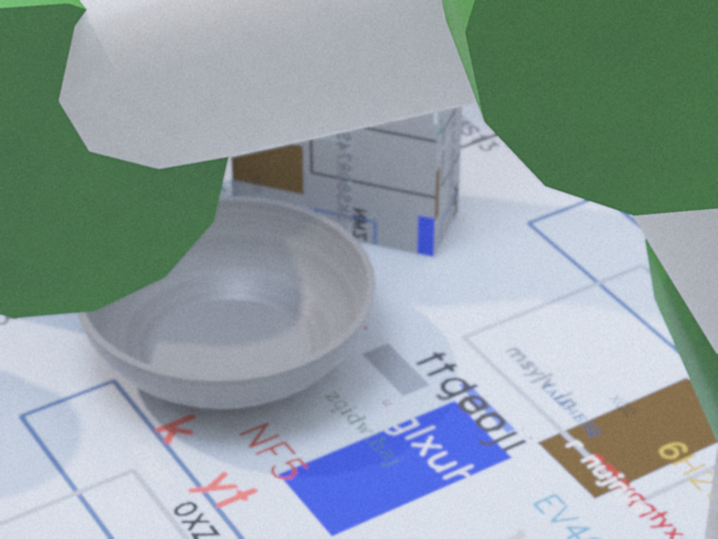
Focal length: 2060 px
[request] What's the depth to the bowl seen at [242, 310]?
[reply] 83.3 cm
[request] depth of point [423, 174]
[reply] 84.4 cm
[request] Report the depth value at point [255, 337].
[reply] 81.9 cm
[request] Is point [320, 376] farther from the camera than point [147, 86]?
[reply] yes
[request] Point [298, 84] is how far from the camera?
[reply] 45.1 cm
